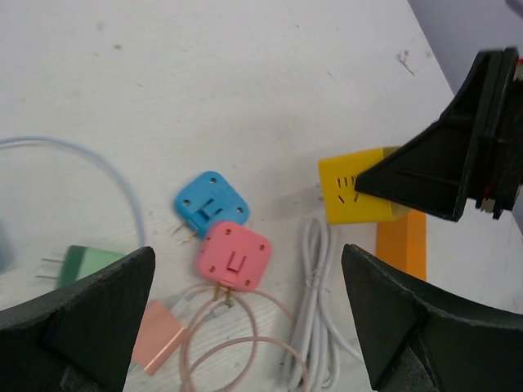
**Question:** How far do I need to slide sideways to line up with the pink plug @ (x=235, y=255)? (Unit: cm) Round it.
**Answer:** Left 2 cm

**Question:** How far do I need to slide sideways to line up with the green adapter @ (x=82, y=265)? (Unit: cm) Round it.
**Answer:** Left 13 cm

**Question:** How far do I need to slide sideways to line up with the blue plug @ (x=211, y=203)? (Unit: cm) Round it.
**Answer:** Left 4 cm

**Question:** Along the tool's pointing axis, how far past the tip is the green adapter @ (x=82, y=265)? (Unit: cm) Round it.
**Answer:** Around 4 cm

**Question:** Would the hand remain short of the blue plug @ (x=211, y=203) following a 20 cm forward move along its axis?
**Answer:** No

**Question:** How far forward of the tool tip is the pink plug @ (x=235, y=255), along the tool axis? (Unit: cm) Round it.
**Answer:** Around 7 cm

